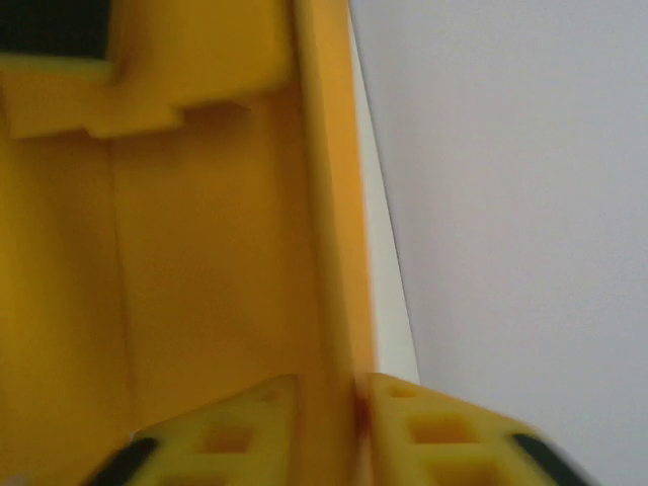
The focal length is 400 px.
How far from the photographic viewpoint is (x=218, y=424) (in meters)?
0.070

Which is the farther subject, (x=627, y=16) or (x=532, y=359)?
(x=532, y=359)

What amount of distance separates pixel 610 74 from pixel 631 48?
0.067 feet

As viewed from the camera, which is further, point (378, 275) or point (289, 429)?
point (378, 275)

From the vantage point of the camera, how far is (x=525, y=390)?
429 millimetres

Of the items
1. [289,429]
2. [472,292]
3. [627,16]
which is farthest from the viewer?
[472,292]

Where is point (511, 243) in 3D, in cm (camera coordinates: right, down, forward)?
(17.7, 0.1, 37.5)

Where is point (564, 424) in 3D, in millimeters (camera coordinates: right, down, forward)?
(260, 200, 428)

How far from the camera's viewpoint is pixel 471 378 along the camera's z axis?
0.451 m

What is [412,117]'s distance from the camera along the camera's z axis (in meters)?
0.372

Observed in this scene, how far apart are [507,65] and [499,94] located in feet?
0.077

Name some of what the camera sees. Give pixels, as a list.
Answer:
- paper box (203,253)

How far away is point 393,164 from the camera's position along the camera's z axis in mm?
394

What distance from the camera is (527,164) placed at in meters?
0.348

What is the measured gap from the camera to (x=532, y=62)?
32.2 cm

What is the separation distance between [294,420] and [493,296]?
1.231ft

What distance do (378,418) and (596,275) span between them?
1.225 ft

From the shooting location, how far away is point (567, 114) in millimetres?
326
